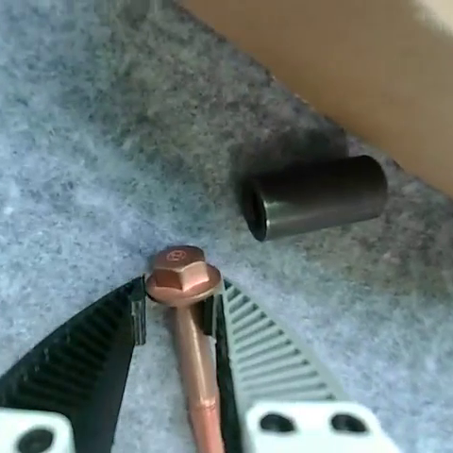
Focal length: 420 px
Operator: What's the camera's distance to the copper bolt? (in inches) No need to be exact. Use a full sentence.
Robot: The range from the camera to the copper bolt is 4 inches.
